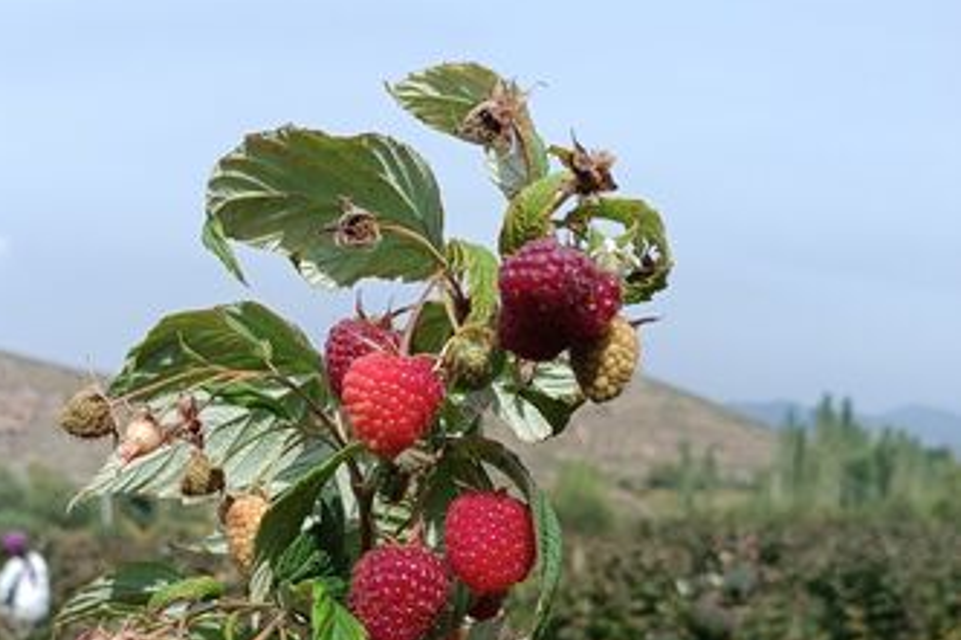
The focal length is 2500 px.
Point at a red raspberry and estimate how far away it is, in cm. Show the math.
Position in the image: (554, 299)
Edges: (502, 322), (615, 276)
Span in the image = √((615 − 502)² + (322 − 276)²) = 122 px
True span ≈ 2.5 cm
Depth = focal length × true span ÷ span in the image = 2500 × 2.5 ÷ 122 = 51.2 cm
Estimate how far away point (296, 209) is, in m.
0.574
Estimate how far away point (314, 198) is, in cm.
56.9
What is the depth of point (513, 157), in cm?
54.9
